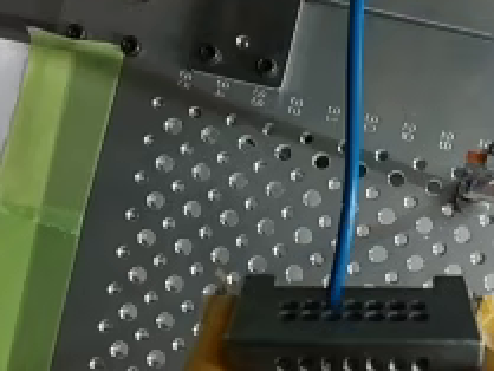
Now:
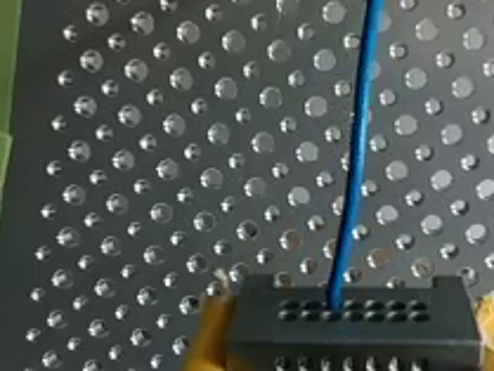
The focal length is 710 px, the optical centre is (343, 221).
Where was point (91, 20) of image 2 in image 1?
[122, 316]
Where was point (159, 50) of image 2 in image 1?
[177, 343]
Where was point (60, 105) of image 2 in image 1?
out of view
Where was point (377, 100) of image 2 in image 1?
out of view
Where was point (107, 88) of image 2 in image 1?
out of view
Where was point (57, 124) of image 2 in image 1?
out of view
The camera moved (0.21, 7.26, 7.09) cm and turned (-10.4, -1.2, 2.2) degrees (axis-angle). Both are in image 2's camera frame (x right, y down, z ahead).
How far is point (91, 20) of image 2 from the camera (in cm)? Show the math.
Same point in image 1: (122, 316)
Lens distortion: small
Without the rotation = (122, 316) rotated by (10.4, 1.2, -2.2) degrees = (141, 194)
Shift in y = 194 - 20 = 174 px
Pixels from centre = 194 - 221 = -27 px
Depth = (focal length * move down - pixels from centre * move ahead) / shift = (710 * 7.26 - (-27) * 7.09) / 174 = (5154.6 - (-191.43)) / 174 = 5346.03 / 174 = 30.7 cm
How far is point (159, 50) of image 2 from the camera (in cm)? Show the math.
Same point in image 1: (177, 343)
Lens distortion: small
Without the rotation = (177, 343) rotated by (10.4, 1.2, -2.2) degrees = (197, 219)
Shift in y = 219 - 50 = 169 px
Pixels from centre = 219 - 221 = -2 px
Depth = (focal length * move down - pixels from centre * move ahead) / shift = (710 * 7.26 - (-2) * 7.09) / 169 = (5154.6 - (-14.18)) / 169 = 5168.78 / 169 = 30.6 cm
